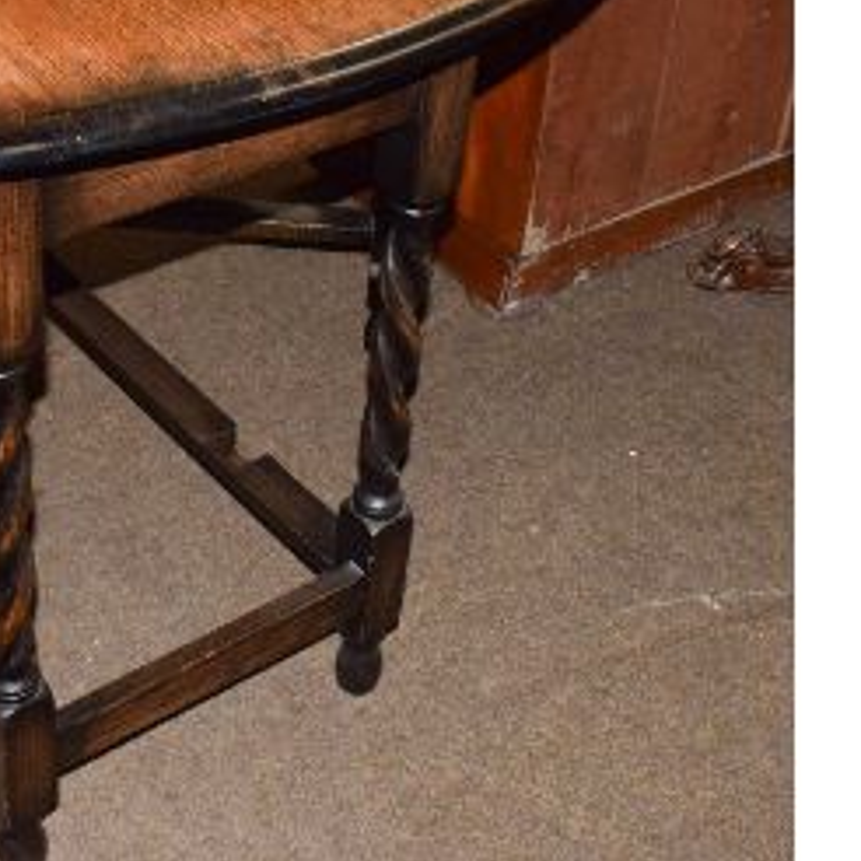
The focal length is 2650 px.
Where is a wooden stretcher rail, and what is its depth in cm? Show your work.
Position in the image: (204, 666)
Endpoints: (61, 747), (365, 579)
Size in the image = √((365 − 61)² + (747 − 579)²) = 347 px
Actual size ≈ 31.2 cm
Distance = focal length × actual size ÷ size in the image = 2650 × 31.2 ÷ 347 = 238.3 cm
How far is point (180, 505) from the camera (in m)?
2.819
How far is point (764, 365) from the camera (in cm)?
301.4
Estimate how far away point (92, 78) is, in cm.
186.6
